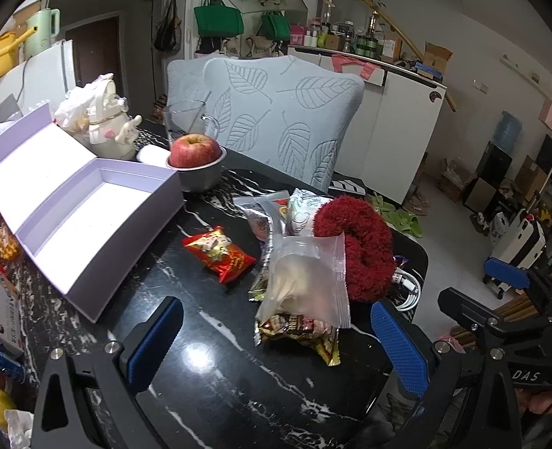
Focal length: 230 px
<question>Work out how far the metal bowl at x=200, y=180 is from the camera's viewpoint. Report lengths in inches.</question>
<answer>About 12.7 inches.</answer>
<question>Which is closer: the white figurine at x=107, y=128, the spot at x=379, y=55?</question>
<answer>The white figurine at x=107, y=128.</answer>
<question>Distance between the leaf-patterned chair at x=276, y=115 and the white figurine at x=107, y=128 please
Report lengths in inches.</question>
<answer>About 15.2 inches.</answer>
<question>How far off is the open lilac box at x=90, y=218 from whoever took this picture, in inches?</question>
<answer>About 11.2 inches.</answer>
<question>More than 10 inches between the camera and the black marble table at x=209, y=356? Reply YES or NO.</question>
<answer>NO.</answer>
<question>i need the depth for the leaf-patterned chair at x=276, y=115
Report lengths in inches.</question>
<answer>About 20.2 inches.</answer>
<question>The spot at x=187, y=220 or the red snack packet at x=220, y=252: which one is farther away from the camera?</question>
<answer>The spot at x=187, y=220.</answer>
